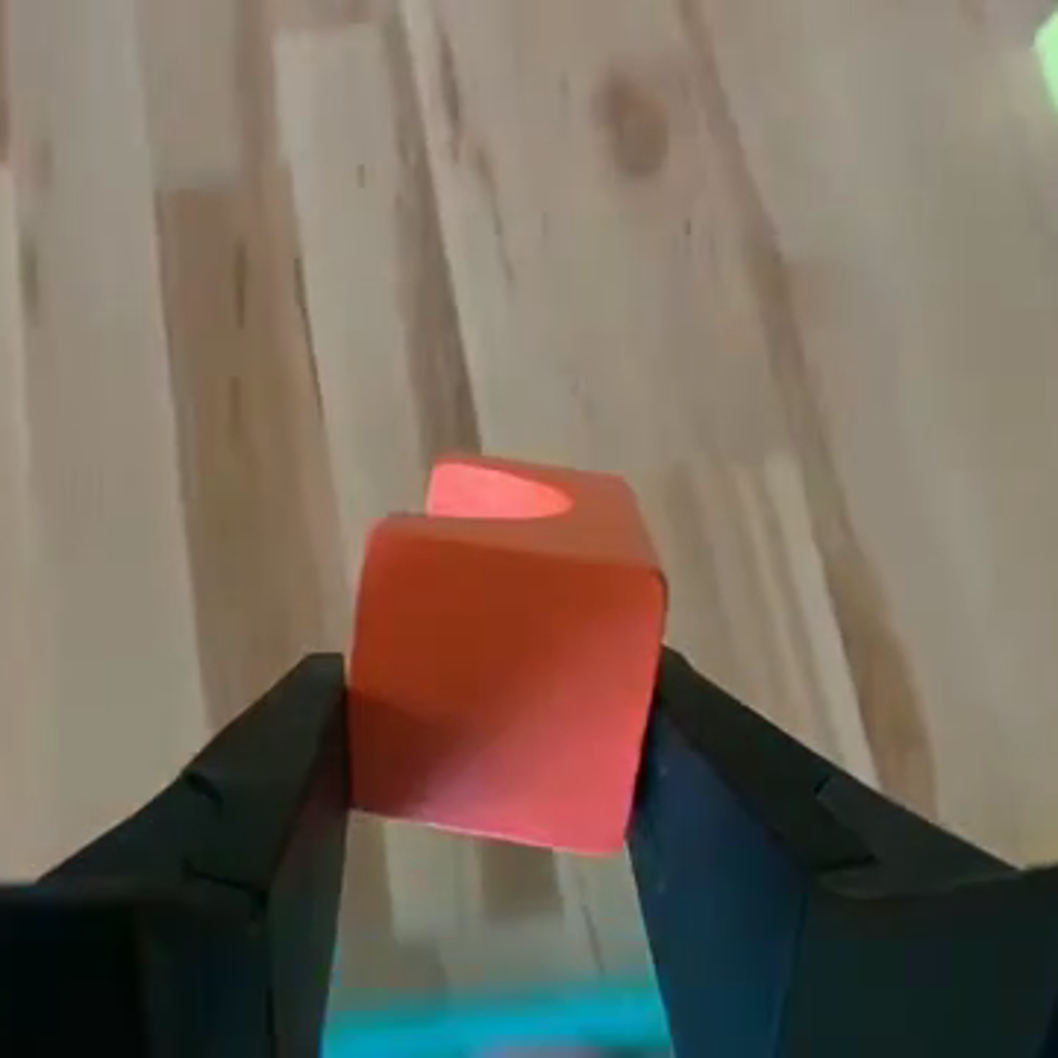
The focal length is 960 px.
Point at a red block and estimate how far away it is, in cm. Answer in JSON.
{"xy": [506, 674], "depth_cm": 9.1}
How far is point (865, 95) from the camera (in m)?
0.30
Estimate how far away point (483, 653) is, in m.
0.09
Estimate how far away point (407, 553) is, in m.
0.09
